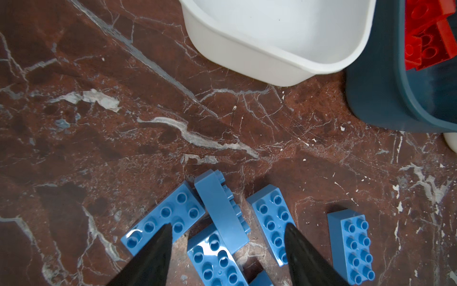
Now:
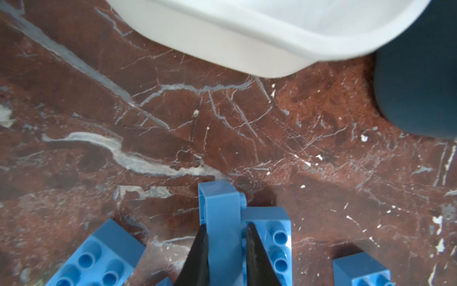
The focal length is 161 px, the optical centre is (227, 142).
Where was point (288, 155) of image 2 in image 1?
[294, 138]
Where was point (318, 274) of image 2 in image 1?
[317, 225]
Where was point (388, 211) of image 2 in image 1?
[362, 180]
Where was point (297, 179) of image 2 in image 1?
[300, 155]
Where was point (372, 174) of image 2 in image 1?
[349, 153]
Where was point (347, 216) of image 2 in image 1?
[335, 182]
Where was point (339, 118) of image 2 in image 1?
[325, 114]
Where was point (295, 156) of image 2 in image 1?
[299, 138]
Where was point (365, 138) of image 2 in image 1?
[343, 128]
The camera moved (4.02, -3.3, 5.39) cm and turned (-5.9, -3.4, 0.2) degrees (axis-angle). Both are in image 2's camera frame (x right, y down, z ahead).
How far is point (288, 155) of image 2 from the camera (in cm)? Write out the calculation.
In image 1: (294, 138)
Lens distortion: small
With the camera's turn undone = (294, 138) rotated by (5.9, 3.4, -0.2) degrees = (306, 121)
Shift in y = 121 - 155 = -34 px
Pixels from centre = 121 - 142 = -21 px
Depth = (focal length * move down - pixels from centre * move ahead) / shift = (161 * (-3.3) - (-21) * 5.39) / (-34) = (-531.3 - (-113.19)) / (-34) = -418.11 / (-34) = 12.3 cm
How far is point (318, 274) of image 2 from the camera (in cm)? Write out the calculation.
In image 1: (317, 225)
Lens distortion: small, but non-square pixels can throw off triangulation
Estimated depth ~ 13.2 cm
